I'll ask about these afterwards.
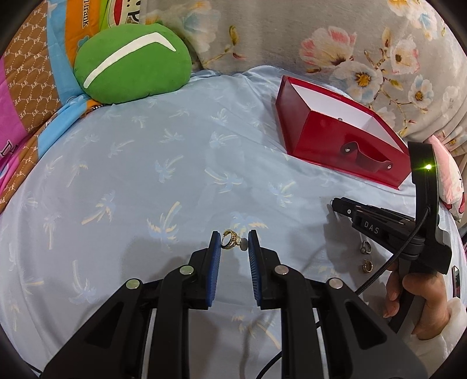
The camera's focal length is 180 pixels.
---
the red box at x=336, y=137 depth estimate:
249 millimetres
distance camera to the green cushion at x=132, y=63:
310 millimetres
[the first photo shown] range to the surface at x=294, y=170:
264 millimetres
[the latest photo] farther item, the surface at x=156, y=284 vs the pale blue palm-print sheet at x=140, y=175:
the pale blue palm-print sheet at x=140, y=175
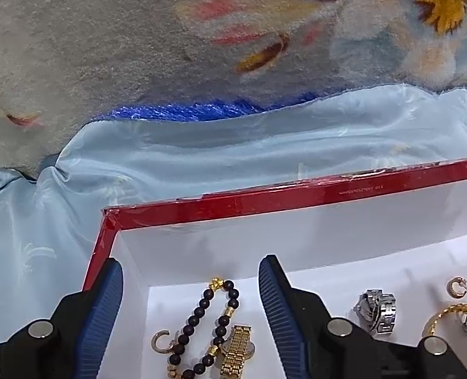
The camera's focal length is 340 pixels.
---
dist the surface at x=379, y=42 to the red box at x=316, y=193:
194 millimetres
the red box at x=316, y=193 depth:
201 millimetres
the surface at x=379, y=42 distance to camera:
289 millimetres
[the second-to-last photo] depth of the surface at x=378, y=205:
247 millimetres
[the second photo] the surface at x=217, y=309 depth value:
238 millimetres
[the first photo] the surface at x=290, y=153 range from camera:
297 millimetres
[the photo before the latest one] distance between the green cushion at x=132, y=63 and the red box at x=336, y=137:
482 millimetres
